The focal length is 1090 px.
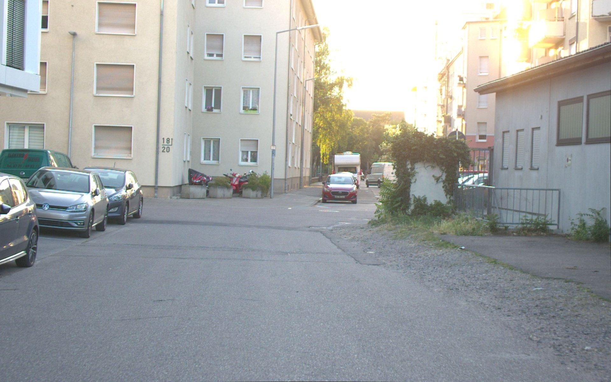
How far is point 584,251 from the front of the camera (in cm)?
2001

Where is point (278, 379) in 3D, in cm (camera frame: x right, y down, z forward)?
(-19, 142, 808)

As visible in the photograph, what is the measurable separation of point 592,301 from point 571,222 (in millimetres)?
12142

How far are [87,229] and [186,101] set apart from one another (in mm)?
26653

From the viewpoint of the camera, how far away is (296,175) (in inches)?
2603

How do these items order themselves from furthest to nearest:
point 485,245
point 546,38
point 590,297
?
point 546,38
point 485,245
point 590,297

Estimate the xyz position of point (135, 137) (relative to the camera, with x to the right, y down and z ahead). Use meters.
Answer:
(-7.59, -2.25, 49.22)

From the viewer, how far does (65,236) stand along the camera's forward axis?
23348mm

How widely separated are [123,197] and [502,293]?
55.1 feet

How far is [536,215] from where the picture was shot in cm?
2769

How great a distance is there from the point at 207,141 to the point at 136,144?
16.6 meters

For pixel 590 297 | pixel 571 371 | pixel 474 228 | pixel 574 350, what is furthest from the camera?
pixel 474 228

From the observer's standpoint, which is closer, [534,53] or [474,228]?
[474,228]

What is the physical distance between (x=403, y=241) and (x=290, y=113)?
137 feet

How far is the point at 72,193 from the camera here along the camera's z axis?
23.9 m

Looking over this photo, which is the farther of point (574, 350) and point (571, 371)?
point (574, 350)

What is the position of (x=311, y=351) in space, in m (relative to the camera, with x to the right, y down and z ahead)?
(0.07, 1.41, 9.44)

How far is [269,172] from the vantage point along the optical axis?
2579 inches

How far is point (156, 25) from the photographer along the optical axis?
1922 inches

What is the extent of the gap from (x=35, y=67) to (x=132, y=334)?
21.7 metres

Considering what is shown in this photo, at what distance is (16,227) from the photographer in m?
15.2

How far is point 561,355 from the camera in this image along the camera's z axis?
9358 mm

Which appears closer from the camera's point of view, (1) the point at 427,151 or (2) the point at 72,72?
(1) the point at 427,151
